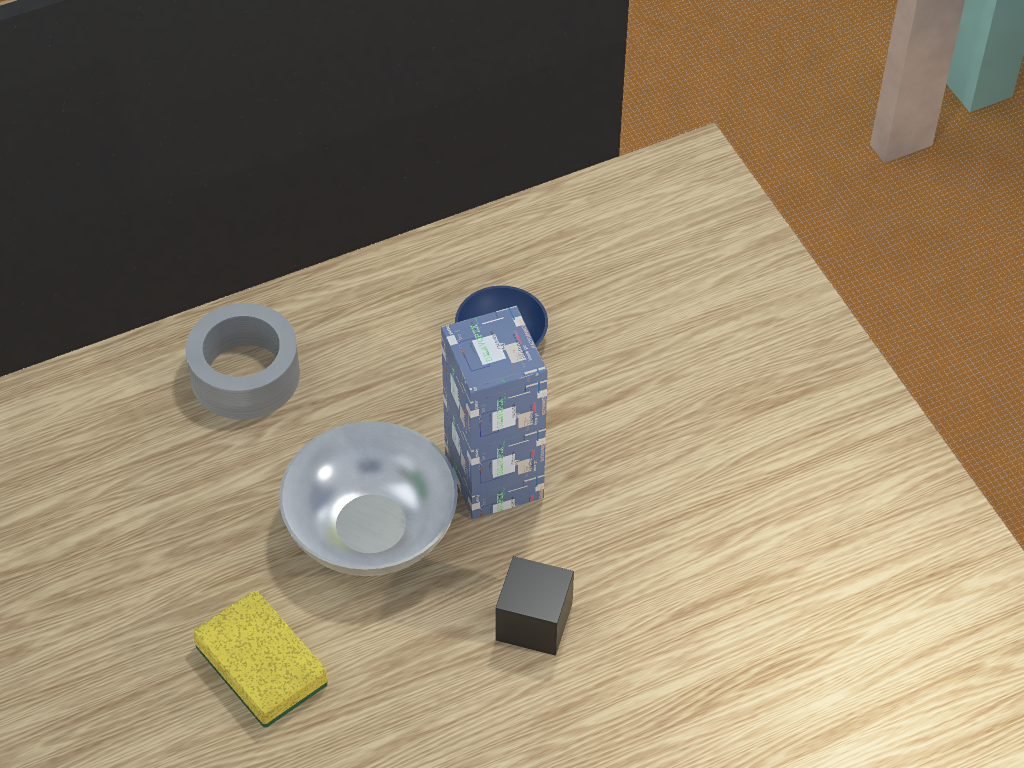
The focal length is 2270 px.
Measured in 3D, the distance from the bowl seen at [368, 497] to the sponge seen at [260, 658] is 0.7 feet.
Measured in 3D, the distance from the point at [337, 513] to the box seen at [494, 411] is 0.7 feet.
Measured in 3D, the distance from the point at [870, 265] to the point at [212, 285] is 4.3 feet.
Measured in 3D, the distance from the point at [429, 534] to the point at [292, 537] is 0.4 feet.
